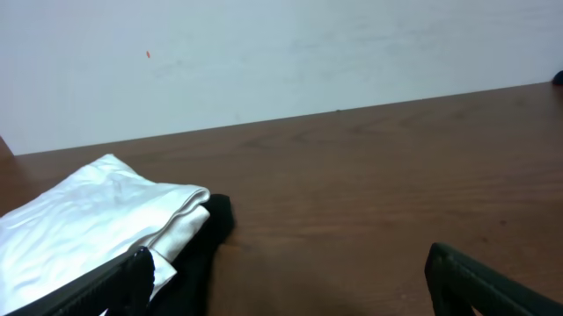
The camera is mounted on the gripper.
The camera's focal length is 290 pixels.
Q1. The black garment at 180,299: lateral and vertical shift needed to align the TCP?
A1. left 8.5 centimetres, then down 13.7 centimetres

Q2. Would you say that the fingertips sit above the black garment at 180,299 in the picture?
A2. yes

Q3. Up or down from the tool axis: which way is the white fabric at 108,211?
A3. down

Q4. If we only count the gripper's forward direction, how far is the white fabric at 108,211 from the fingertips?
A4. 12.8 centimetres

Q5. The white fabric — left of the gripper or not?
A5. yes

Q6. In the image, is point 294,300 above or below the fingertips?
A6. below

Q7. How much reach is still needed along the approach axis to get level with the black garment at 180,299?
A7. 8.9 centimetres

